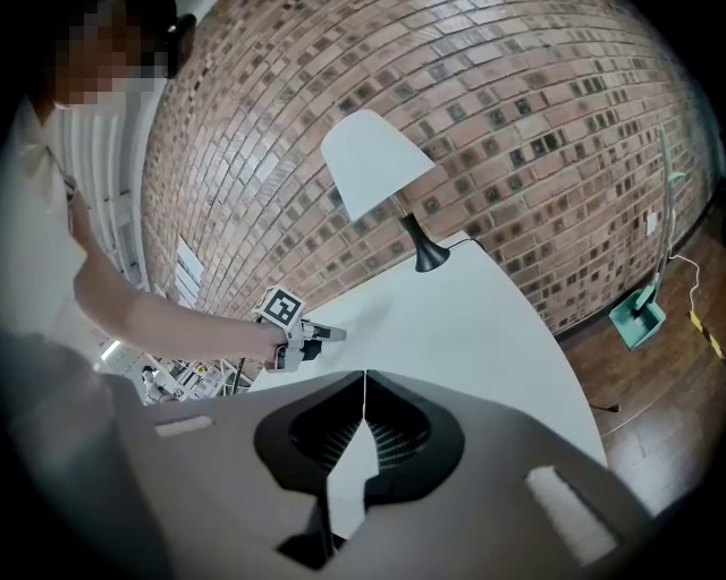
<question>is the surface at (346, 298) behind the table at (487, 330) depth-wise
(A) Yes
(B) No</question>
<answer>(A)</answer>
